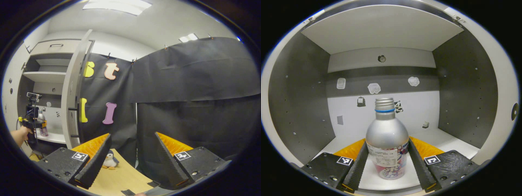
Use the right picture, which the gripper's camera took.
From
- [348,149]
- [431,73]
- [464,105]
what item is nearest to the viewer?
[348,149]

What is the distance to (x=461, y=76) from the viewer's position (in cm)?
20.8

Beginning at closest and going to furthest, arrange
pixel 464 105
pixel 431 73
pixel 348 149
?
pixel 348 149 < pixel 464 105 < pixel 431 73

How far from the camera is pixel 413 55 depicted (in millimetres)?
322

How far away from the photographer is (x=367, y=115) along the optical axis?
11.99 inches

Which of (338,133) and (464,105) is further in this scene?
(338,133)

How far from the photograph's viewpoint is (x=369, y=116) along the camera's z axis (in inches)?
12.03

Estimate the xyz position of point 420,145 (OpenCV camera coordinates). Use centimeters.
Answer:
(4.3, 7.8, 10.3)

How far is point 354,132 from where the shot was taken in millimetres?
301

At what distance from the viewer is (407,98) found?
322 mm

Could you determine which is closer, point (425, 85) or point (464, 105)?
point (464, 105)

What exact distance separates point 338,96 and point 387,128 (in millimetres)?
273

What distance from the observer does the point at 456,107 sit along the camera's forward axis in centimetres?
24.2

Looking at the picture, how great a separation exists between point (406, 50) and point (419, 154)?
39.2 cm

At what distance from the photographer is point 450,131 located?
0.258 metres

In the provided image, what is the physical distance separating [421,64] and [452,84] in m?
0.158

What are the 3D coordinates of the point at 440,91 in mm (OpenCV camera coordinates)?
(213, -35, 332)

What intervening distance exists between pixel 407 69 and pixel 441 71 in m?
0.148

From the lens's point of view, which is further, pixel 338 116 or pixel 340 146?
pixel 338 116

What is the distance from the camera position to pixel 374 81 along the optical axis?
0.303m

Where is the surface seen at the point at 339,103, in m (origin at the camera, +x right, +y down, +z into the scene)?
(-0.196, 0.023, 0.287)

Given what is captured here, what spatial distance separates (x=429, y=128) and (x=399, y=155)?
303 millimetres

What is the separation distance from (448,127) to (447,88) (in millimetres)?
175
